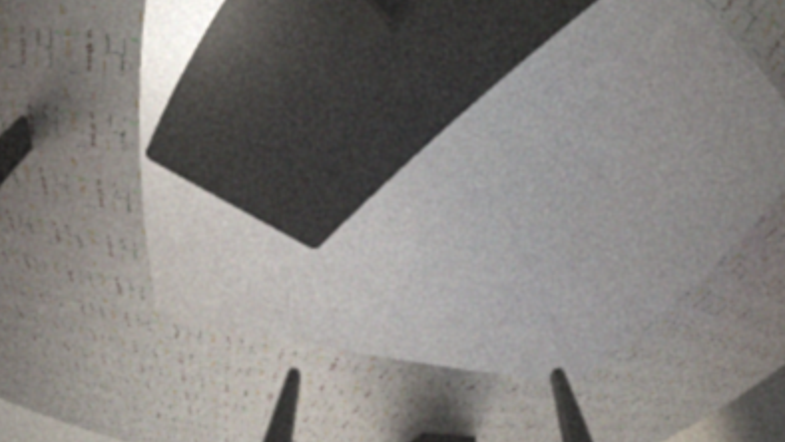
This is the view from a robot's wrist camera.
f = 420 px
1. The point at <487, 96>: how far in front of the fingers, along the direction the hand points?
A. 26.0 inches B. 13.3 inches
B. 13.3 inches
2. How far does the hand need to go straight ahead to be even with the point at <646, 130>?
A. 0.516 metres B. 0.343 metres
B. 0.343 metres
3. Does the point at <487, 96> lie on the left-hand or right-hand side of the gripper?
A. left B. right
B. right
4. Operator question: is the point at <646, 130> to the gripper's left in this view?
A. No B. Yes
A. No
